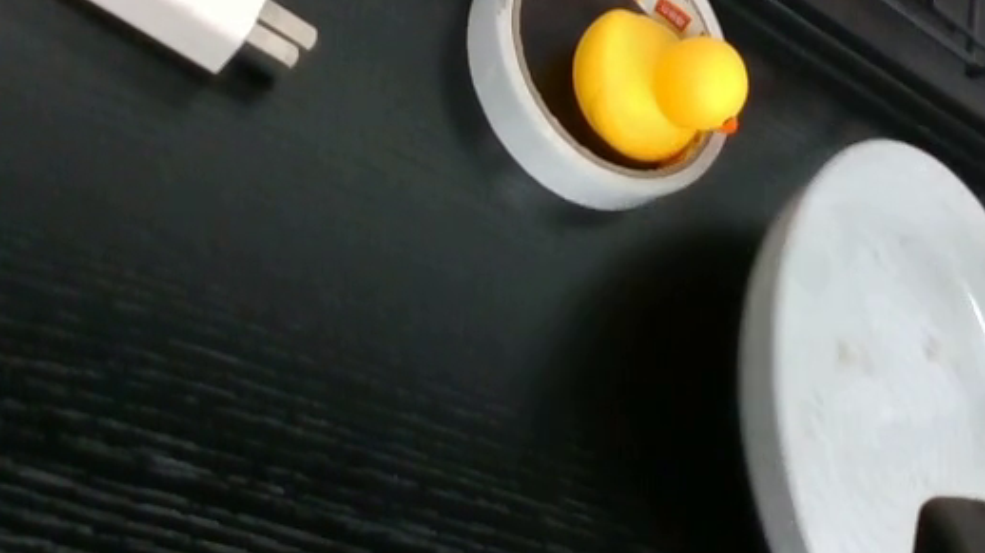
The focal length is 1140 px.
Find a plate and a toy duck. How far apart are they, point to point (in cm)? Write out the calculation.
Plate: pixel (892, 335), depth: about 43.1 cm
Toy duck: pixel (651, 86), depth: about 36.2 cm
Gap in the image plane: about 12.6 cm
Depth gap = 43.1 - 36.2 = 6.9 cm
Straight-line distance = sqrt(gap in the image plane^2 + depth gap^2) = sqrt(12.6^2 + 6.9^2) = 14.4 cm
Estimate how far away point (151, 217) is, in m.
0.290
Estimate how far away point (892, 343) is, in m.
0.430
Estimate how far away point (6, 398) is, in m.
0.261
